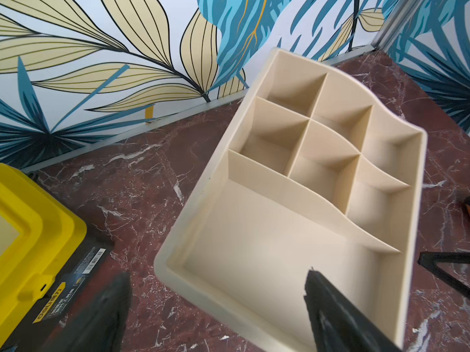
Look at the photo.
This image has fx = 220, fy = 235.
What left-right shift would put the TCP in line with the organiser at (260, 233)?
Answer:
right by 3.6 cm
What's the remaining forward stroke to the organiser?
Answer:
7.1 cm
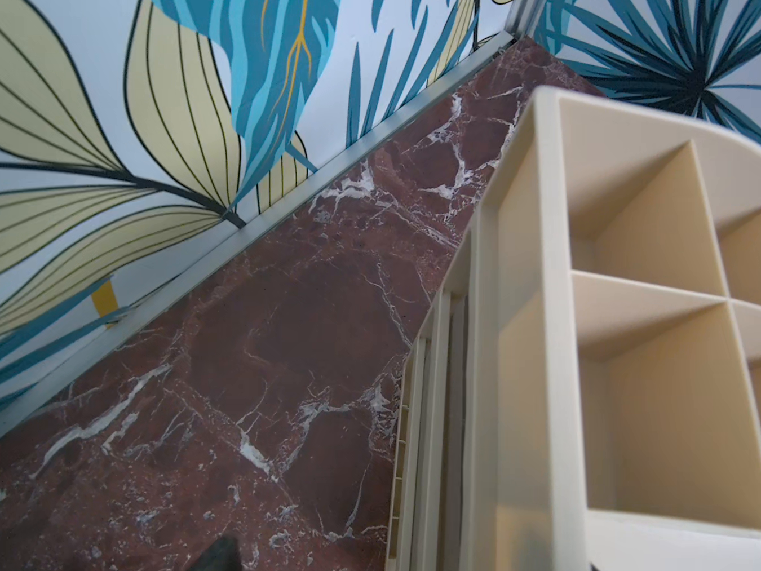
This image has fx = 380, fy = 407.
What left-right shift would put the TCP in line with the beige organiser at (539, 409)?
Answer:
right by 3.4 cm
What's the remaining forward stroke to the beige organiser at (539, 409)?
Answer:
0.7 cm
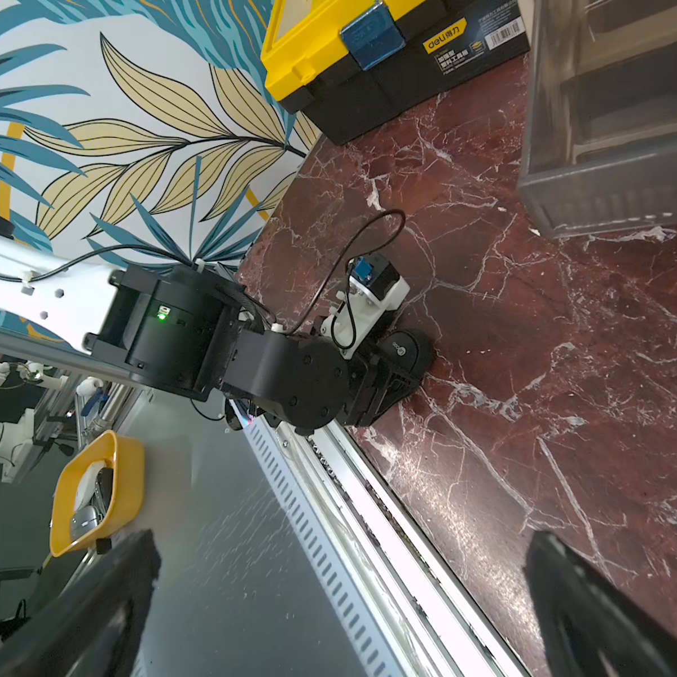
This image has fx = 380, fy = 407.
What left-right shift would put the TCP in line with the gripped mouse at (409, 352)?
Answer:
right by 7.6 cm
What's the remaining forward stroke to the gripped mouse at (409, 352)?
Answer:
30.0 cm
